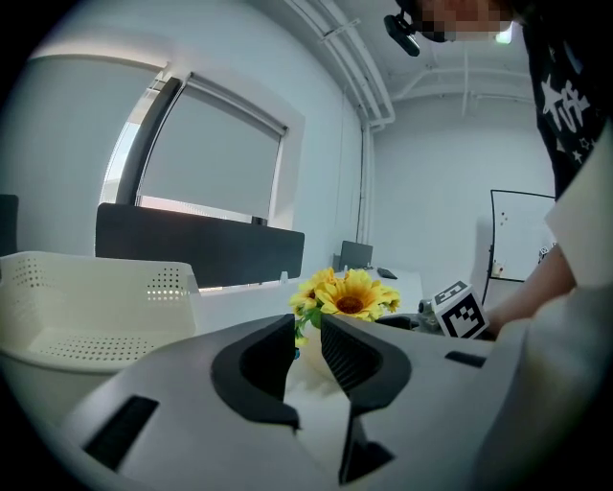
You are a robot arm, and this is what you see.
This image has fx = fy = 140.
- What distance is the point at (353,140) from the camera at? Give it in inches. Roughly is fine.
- 55 inches.
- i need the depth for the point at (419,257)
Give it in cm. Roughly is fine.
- 151 centimetres.
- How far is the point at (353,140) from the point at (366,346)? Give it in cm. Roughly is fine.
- 191 centimetres.
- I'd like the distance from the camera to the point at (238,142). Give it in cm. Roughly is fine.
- 68 centimetres.
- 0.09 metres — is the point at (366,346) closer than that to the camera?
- Yes.
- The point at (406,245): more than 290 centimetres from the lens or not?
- No.
